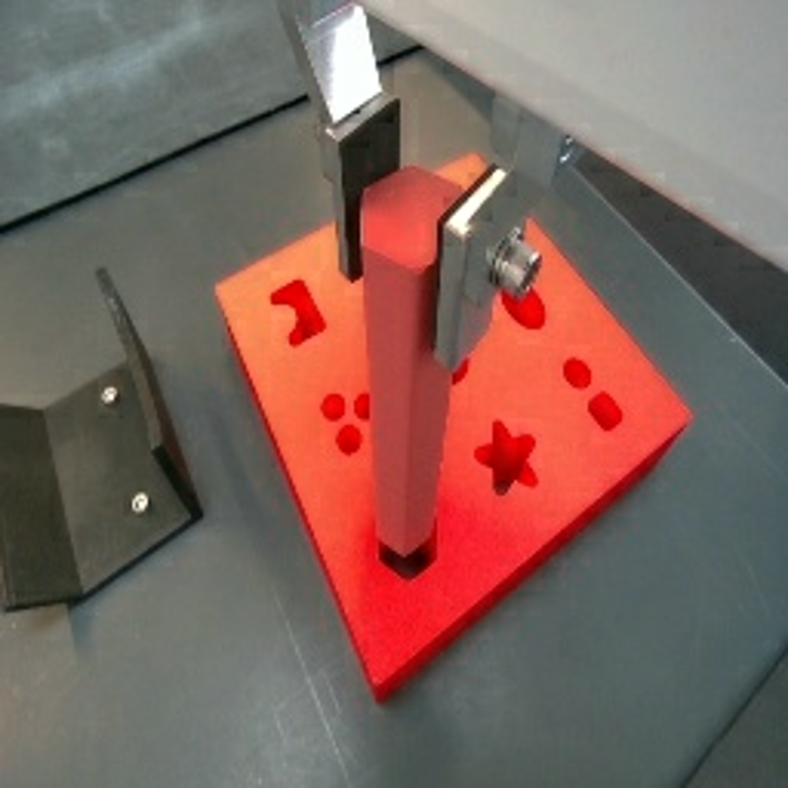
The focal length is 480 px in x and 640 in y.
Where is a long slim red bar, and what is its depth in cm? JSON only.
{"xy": [407, 389], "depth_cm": 15.6}
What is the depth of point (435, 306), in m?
0.14
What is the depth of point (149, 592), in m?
0.29
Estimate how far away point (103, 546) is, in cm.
29.9
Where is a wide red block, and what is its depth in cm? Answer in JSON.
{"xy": [555, 410], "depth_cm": 29.4}
